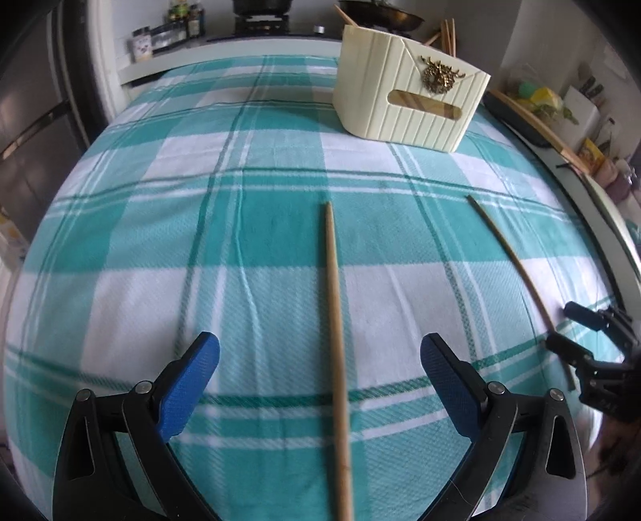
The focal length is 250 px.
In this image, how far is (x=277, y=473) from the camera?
8.8cm

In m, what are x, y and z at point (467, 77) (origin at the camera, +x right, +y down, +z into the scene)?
(0.158, -0.199, 0.169)

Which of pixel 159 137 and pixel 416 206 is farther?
pixel 159 137

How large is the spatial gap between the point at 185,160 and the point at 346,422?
0.25 metres

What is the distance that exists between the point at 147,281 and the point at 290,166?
14.7cm

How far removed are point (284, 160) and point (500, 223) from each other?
8.94 inches

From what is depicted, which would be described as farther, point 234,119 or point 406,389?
point 234,119

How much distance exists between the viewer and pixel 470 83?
17.4 cm

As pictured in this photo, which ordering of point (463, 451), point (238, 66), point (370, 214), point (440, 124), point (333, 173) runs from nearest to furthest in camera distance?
point (463, 451) → point (370, 214) → point (333, 173) → point (440, 124) → point (238, 66)

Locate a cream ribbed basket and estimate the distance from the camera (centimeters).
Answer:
(405, 108), 21.1 centimeters

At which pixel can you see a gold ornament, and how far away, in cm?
(438, 76), 17.1 cm

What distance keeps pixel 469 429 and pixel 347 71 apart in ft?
1.02

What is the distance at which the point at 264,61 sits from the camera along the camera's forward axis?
1.379ft

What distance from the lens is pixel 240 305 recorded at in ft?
0.44

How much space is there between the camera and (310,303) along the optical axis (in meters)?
0.14

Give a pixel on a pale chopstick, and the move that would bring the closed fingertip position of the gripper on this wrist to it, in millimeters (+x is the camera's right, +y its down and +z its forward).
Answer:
(334,320), offset (9, -4, 5)

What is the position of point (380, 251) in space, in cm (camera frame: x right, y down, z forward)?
(4.2, -1.0, 16.5)

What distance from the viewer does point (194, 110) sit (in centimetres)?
26.1

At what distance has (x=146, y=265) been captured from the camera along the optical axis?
0.449 ft

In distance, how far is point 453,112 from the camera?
8.32 inches
